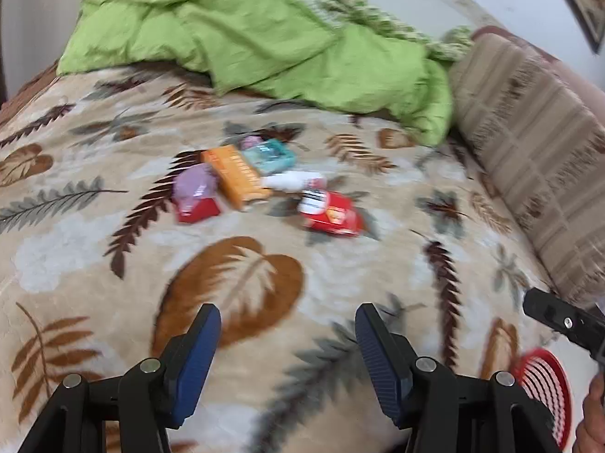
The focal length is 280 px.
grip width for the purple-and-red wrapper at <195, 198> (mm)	51
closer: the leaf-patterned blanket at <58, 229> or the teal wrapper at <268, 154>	leaf-patterned blanket
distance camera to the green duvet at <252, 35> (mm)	477
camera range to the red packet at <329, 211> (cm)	34.5
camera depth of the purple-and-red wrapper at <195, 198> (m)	0.297
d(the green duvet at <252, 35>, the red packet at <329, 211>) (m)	0.427
